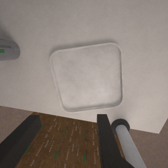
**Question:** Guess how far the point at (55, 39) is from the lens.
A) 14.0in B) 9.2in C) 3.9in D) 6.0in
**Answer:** A

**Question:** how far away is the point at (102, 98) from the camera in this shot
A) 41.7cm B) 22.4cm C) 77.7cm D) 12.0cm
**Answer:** A

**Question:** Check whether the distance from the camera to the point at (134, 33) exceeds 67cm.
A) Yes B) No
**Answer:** B

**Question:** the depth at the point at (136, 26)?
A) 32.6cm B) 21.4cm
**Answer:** A

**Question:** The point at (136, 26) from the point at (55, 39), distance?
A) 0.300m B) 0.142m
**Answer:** A

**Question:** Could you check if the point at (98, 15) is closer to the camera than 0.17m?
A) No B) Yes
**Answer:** A

